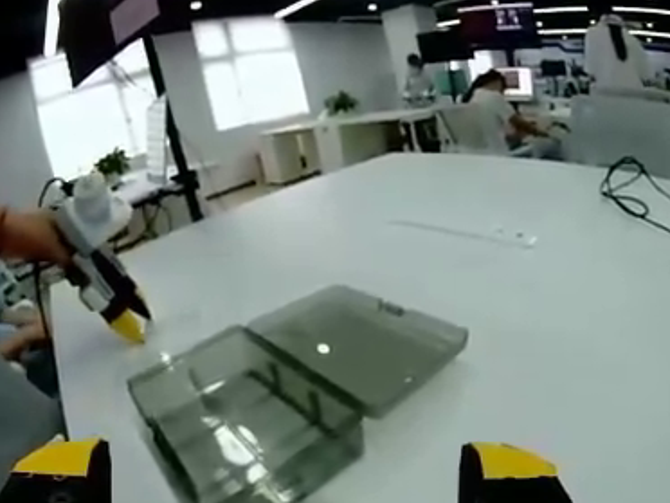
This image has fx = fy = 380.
**Question:** Distance of the spot at pixel [235, 139] from the lens, in m?
**Answer:** 5.09m

**Question:** Find the distance between the spot at pixel [179, 62] and the camera. Report lengths in m.
**Answer:** 4.46m

**Question:** Quick one: depth of the spot at pixel [36, 60], in m?
**Answer:** 3.27m

**Question:** Give the depth of the spot at pixel [478, 89] relative to the camera. Report lengths in m.
**Answer:** 2.09m

**Question:** How far back from the lens is the spot at pixel [404, 323], in m?
**Answer:** 0.33m

**Question:** Looking at this photo, what's the depth of the spot at pixel [541, 366], in m?
**Answer:** 0.28m

**Question:** From the camera, how far is the spot at pixel [316, 401], in m?
**Answer:** 0.26m

**Question:** Could you tell me how far apart the spot at pixel [316, 401] and the spot at pixel [404, 323] really are, in m?
**Answer:** 0.11m

